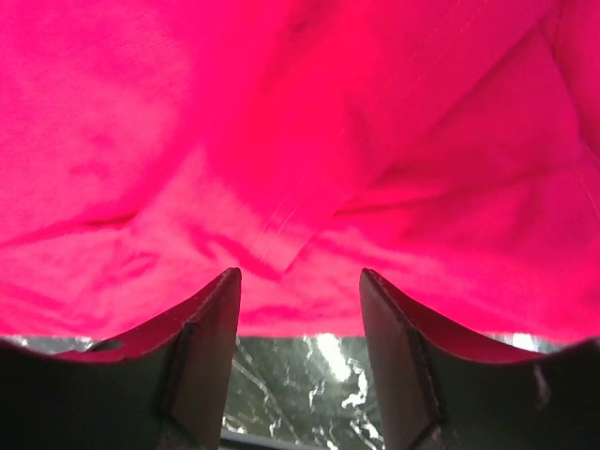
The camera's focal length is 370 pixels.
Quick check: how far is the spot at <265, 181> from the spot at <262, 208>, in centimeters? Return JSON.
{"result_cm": 1.6}

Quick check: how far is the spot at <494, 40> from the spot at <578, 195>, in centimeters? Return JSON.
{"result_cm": 6.2}

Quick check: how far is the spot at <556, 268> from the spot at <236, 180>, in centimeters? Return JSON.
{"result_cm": 14.4}

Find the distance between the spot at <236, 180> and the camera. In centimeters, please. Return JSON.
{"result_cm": 17.8}

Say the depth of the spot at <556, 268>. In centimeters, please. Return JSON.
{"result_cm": 14.7}

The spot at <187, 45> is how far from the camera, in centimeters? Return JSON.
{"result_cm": 14.6}

